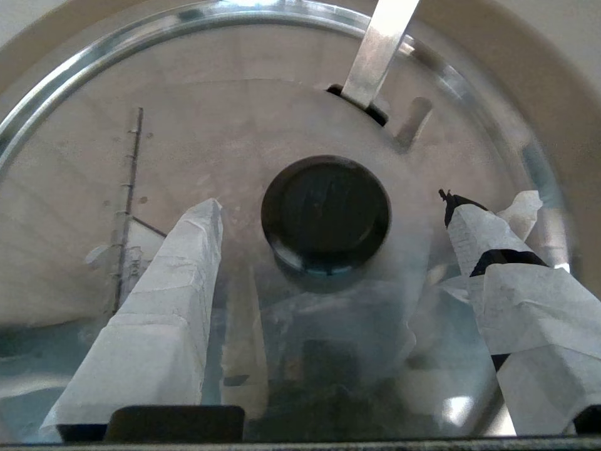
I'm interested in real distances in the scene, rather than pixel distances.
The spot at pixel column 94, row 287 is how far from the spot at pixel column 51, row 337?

~0.9 in

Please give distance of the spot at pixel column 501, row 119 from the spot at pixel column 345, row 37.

Close to 3.2 in.

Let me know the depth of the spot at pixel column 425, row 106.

Maybe 7.1 in.

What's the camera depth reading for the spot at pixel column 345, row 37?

I'd say 7.7 in.

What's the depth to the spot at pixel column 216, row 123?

Maybe 7.2 in.

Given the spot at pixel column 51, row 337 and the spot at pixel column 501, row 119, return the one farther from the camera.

The spot at pixel column 501, row 119 is further.

